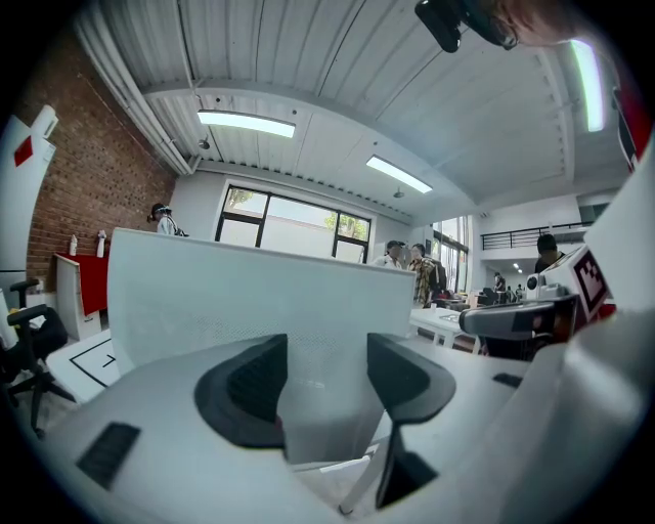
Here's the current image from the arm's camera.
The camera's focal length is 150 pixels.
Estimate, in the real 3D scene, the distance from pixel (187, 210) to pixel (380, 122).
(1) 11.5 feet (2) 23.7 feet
1
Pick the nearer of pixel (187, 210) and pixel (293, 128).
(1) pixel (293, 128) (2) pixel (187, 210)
1
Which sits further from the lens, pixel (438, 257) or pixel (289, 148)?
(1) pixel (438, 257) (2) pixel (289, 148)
1
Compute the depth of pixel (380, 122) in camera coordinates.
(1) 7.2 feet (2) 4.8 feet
2
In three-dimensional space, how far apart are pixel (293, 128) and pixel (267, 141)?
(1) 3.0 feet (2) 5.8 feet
1
